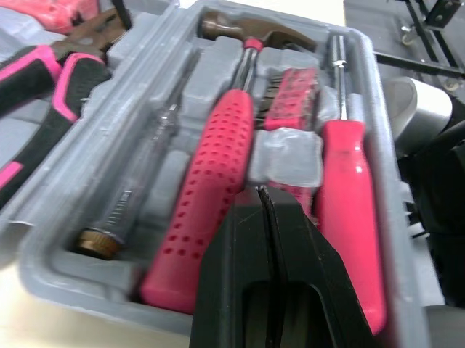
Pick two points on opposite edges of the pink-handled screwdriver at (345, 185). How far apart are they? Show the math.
Real size ≈ 2.2 cm
Edge pixels: (319, 188), (372, 183)
Size in the image = √((372 − 319)² + (188 − 183)²) = 53 px
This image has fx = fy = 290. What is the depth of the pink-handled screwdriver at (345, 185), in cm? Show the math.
Distance from the camera = focal length × real size ÷ size in the image = 290 × 2.2 ÷ 53 = 12.0 cm
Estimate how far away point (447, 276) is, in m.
0.212
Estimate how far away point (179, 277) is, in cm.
8.4
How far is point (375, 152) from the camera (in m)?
0.130
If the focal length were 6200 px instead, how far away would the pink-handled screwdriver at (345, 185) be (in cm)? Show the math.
Distance from the camera = focal length × real size ÷ size in the image = 6200 × 2.2 ÷ 53 = 257.4 cm
